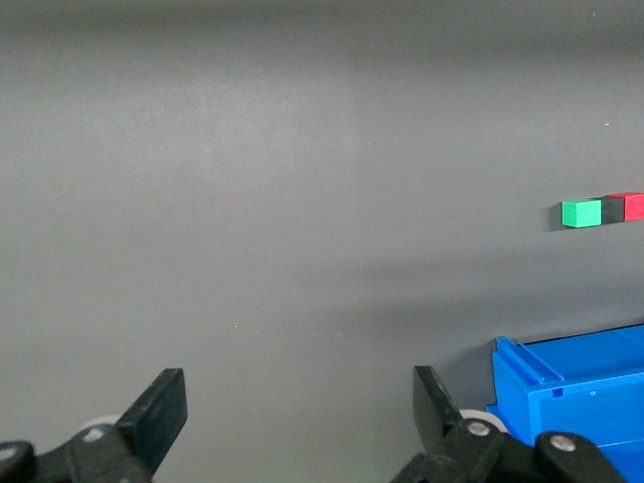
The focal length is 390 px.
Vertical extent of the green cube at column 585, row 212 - 32 mm
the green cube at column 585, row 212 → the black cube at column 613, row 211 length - 40 mm
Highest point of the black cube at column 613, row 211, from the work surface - 33 mm
